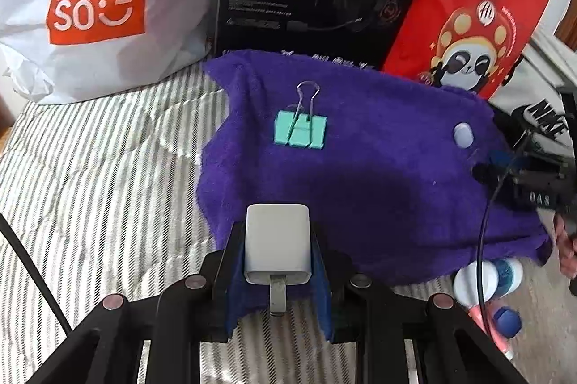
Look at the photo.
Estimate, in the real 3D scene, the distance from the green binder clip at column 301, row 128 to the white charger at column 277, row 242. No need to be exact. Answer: 14cm.
